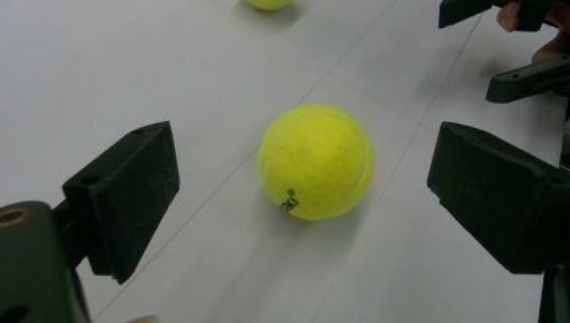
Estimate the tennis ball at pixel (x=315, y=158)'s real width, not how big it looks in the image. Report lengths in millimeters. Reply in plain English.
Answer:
61 mm wide.
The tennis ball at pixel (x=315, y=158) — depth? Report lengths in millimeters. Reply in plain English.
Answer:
Its depth is about 140 mm.
